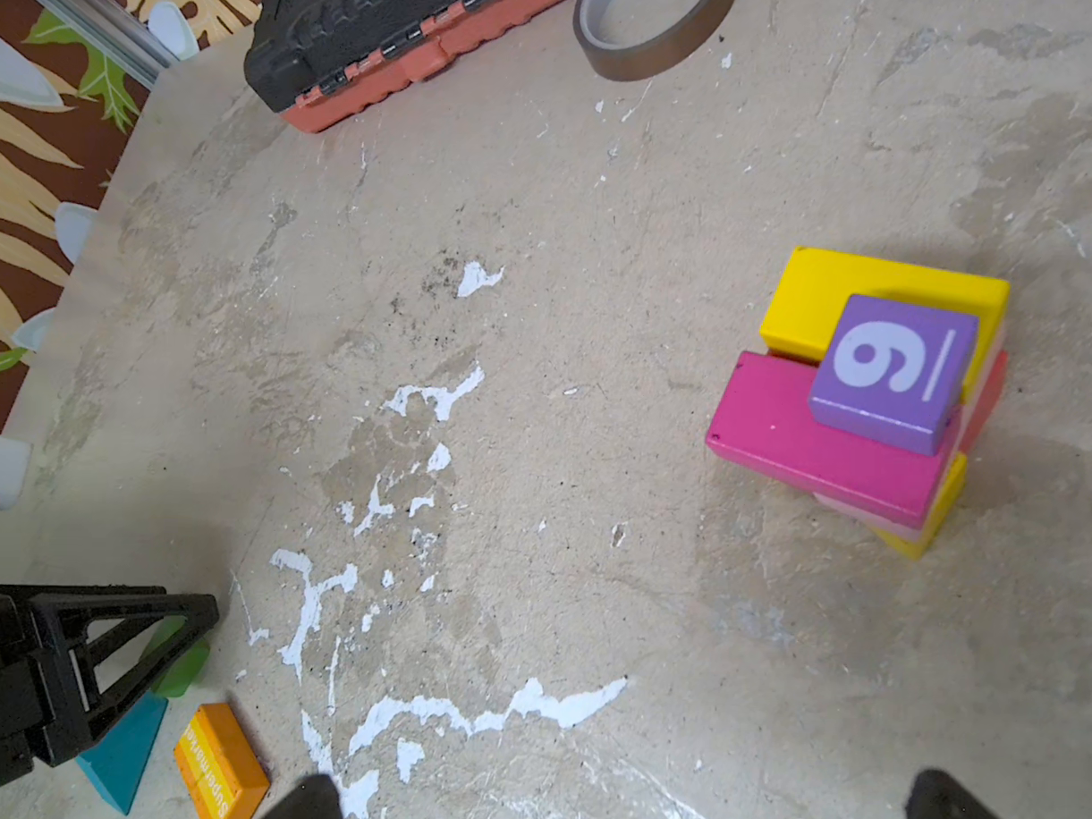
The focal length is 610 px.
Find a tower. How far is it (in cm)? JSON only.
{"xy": [833, 451], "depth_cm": 15.7}
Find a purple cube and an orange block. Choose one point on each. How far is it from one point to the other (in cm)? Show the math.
Purple cube: pixel (893, 368), depth ~ 14.2 cm
Orange block: pixel (222, 769), depth ~ 28.8 cm
Gap across the image ~ 29.8 cm
Depth gap = 28.8 - 14.2 = 14.6 cm
Distance = sqrt(gap across the image**2 + depth gap**2) = sqrt(29.8**2 + 14.6**2) = 33.2 cm
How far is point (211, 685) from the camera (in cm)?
33.3
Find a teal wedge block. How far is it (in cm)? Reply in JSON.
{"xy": [122, 764], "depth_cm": 32.7}
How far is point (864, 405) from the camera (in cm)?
14.2
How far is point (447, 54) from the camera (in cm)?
39.9
